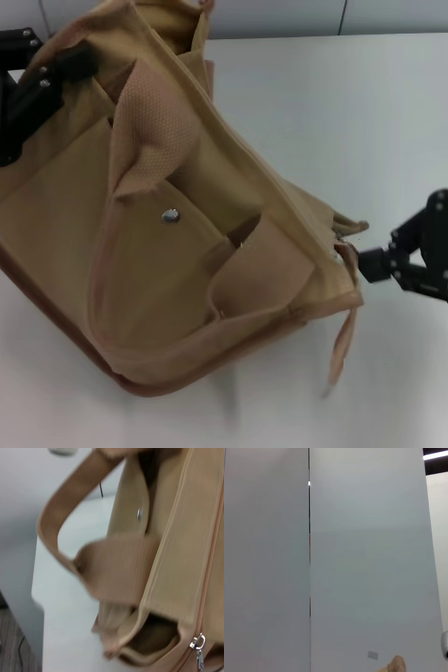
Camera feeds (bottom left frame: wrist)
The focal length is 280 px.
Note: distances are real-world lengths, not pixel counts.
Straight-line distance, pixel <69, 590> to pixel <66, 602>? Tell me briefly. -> Somewhere around 2.9 cm.
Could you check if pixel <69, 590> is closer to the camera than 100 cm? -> yes
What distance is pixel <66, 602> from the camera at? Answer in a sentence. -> Its depth is about 51.9 cm.
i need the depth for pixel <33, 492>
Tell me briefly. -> Approximately 81.1 cm.
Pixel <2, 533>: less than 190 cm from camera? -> yes
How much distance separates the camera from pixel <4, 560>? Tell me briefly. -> Somewhere near 91.4 cm.
